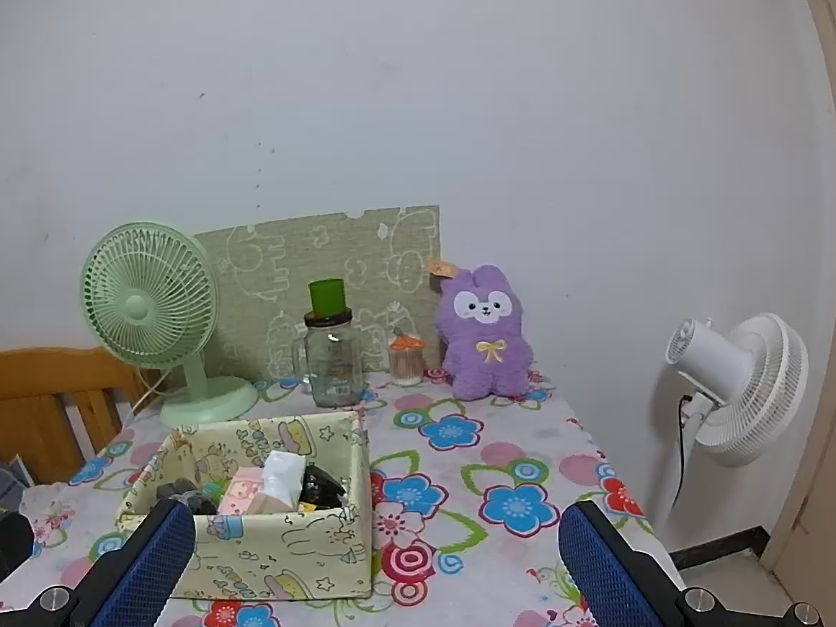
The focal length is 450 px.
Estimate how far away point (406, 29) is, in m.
0.565
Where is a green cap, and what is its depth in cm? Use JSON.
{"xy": [328, 302], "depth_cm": 61.9}
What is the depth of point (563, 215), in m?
0.676
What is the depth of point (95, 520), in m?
0.429
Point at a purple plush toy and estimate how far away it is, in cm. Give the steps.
Location: (481, 311)
Endpoints: (446, 340), (520, 327)
Apparent span = sqrt((520 - 446)^2 + (340 - 327)^2) = 75 px
Actual span: about 11.6 cm
Distance from the camera = focal length * actual span / apparent span = 450 * 11.6 / 75 = 69.6 cm
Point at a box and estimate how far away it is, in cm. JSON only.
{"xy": [289, 556], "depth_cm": 30.0}
